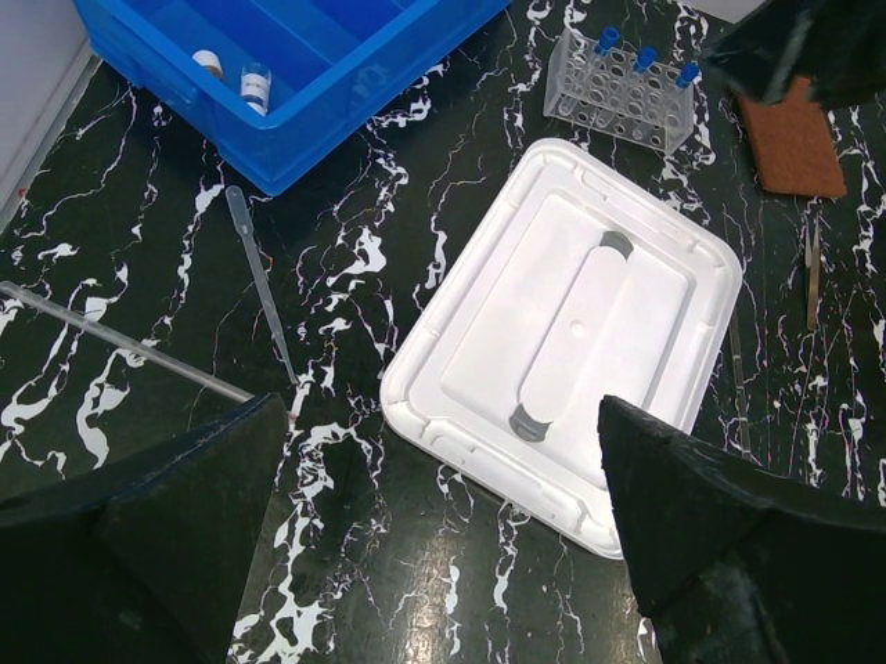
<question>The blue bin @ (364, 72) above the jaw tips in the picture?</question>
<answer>Yes.</answer>
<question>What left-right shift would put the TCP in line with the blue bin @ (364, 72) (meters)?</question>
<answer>For the blue bin @ (364, 72): 0.057 m left.</answer>
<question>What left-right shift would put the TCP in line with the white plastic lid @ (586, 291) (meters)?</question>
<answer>For the white plastic lid @ (586, 291): 0.116 m right.</answer>
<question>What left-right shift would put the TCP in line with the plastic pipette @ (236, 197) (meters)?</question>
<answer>For the plastic pipette @ (236, 197): 0.153 m left.</answer>
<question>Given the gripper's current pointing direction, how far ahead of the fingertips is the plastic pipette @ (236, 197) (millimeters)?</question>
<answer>Roughly 251 mm.</answer>
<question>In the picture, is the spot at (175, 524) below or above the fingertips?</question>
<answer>In the picture, the spot at (175, 524) is below the fingertips.</answer>
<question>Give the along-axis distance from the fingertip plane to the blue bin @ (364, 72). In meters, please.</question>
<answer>0.310 m in the pointing direction.</answer>
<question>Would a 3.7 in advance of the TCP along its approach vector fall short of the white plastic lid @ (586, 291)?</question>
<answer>yes</answer>
